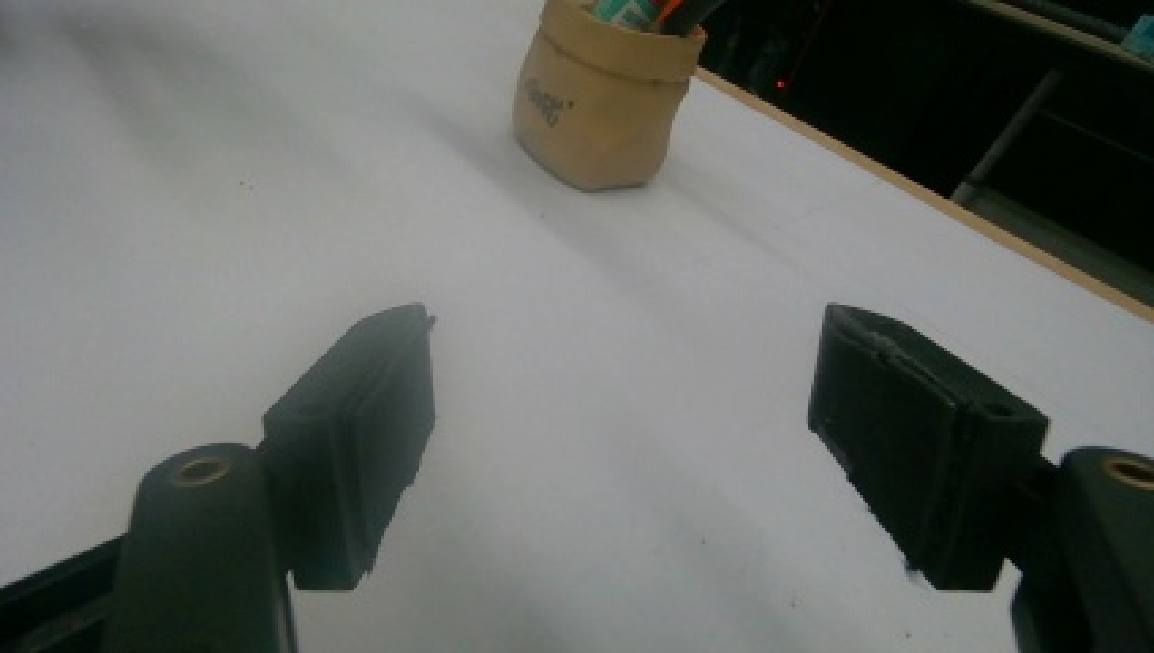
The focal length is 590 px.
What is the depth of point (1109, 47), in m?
0.898
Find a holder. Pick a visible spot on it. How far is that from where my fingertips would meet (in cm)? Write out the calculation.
Where the fingertips would meet: pixel (622, 360), depth ≈ 11.2 cm
Holder: pixel (600, 93), depth ≈ 26.0 cm
Ahead = object depth - fingertip depth = 26.0 - 11.2 = 14.8 cm
Right of the fingertips ≈ 0.2 cm
Down from the fingertips ≈ -10.9 cm
Straight-line distance = √(ahead² + right² + down²) = √(14.8² + 0.2² + (-10.9)²) = 18.4 cm
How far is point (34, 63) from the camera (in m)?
0.259
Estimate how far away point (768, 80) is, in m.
1.908
